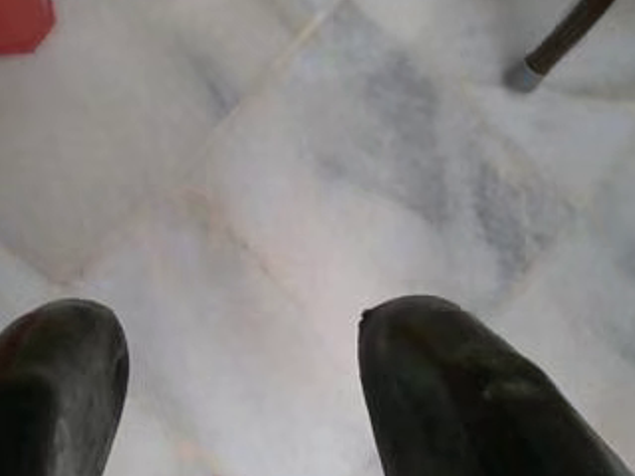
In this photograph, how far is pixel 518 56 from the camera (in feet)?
2.314

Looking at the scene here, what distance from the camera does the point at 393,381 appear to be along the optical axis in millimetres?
88

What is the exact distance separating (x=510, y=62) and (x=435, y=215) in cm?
14.5

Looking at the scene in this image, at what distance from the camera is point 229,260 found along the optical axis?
63.5 cm

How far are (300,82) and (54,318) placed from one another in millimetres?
587

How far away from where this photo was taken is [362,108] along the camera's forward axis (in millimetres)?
670

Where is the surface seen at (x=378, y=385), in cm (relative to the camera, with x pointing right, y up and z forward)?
(0.7, -1.7, 9.4)

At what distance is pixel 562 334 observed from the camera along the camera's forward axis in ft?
2.290

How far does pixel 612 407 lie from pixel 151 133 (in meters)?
0.445

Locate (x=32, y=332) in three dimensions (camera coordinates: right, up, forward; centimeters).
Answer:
(-3.0, -1.0, 8.2)

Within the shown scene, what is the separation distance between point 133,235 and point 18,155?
0.109m

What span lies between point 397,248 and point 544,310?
136 millimetres

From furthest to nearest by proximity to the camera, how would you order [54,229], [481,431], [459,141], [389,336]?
[459,141] > [54,229] > [389,336] > [481,431]

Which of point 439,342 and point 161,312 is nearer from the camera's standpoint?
point 439,342

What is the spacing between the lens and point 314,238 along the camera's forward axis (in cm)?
65.3

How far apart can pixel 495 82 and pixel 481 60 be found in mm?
22

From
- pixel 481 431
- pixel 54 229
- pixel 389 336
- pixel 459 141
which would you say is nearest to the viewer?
pixel 481 431

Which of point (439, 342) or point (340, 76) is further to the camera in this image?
point (340, 76)

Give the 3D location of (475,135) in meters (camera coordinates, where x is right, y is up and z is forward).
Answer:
(0.128, 0.084, 0.692)

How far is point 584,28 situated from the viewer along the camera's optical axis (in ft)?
2.060

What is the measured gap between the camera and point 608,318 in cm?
70.9

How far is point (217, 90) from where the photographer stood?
64.2 centimetres

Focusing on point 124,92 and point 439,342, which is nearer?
point 439,342
